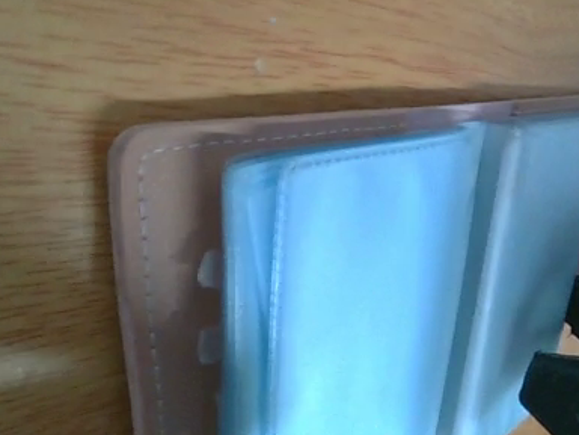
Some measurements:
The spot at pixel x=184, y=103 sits 9.0 centimeters from the camera.
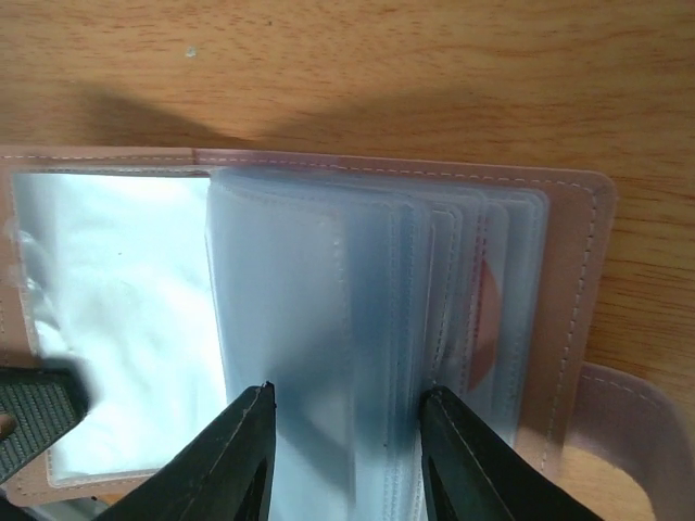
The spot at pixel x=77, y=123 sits 14.3 centimeters from the camera.
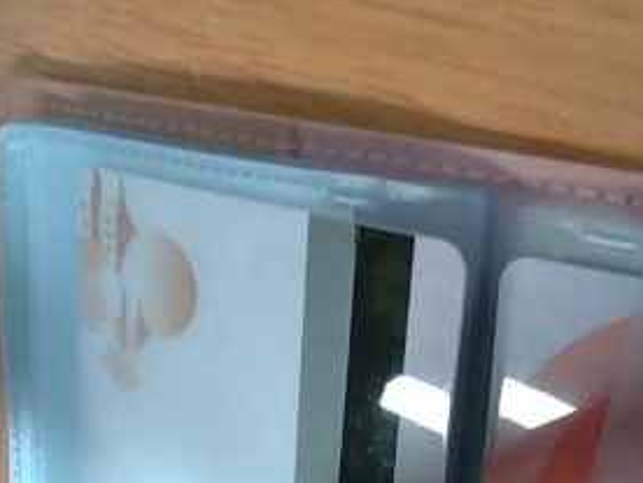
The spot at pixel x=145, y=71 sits 12.6 centimeters from the camera.
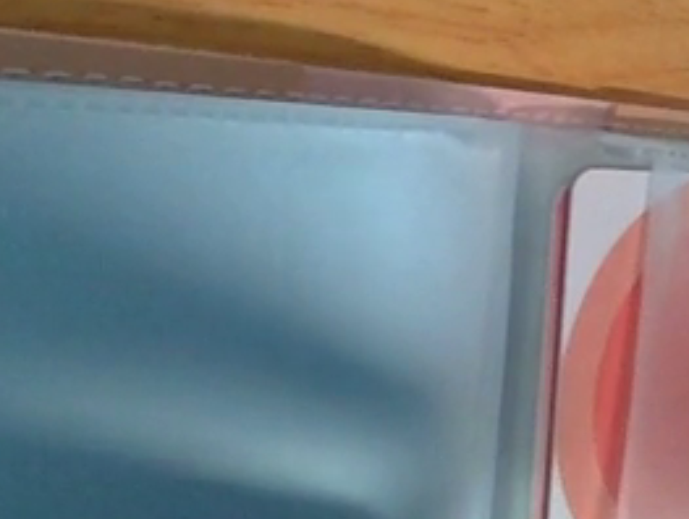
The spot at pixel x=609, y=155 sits 11.3 centimeters from the camera.
